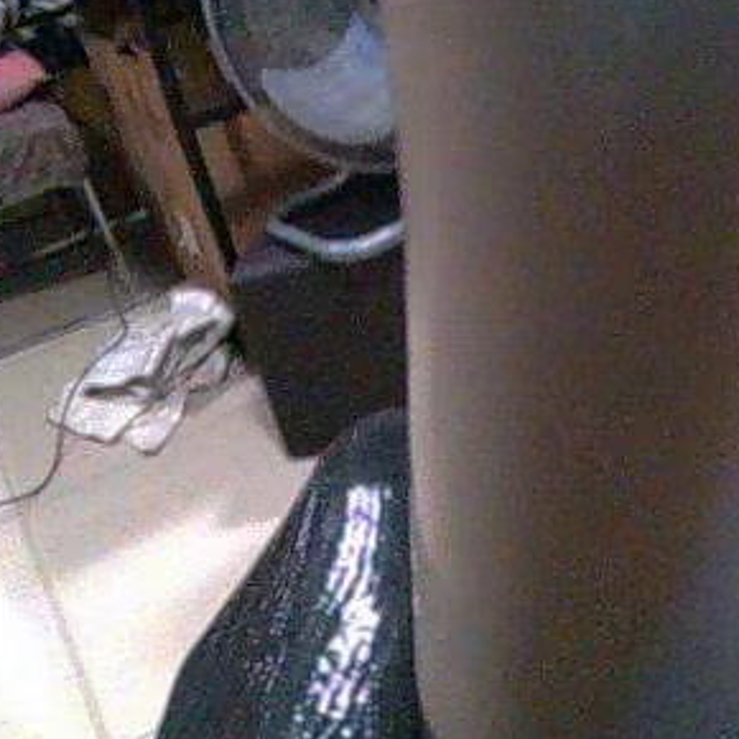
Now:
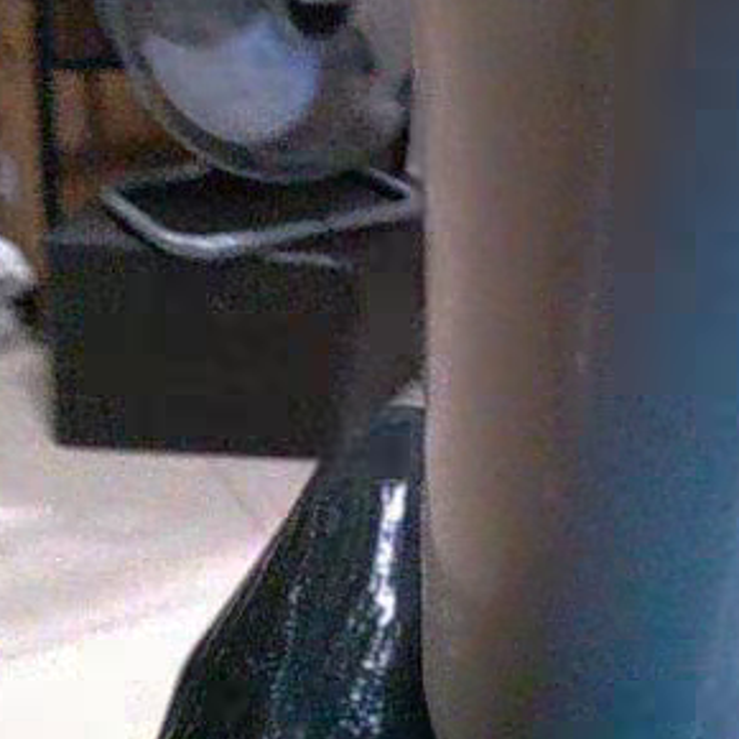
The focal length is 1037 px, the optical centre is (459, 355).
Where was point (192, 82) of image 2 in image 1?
[311, 100]
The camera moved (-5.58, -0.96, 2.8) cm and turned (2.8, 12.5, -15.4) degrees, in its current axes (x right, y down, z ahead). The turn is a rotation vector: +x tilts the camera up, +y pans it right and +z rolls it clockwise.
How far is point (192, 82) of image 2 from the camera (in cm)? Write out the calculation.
In image 1: (311, 100)
Lens distortion: small
Corrected for the turn = (311, 100) rotated by (-2.8, -12.5, 15.4) degrees = (146, 79)
Disparity in x = 146 - 192 = -46 px
Pixels from centre = 146 - 459 = -313 px
Depth = (focal length × move right - pixels from centre × move ahead) / disparity = (1037 × (-5.58) - (-313) × 2.8) / (-46) = (-5786.46 - (-876.4)) / (-46) = -4910.06 / (-46) = 106.7 cm
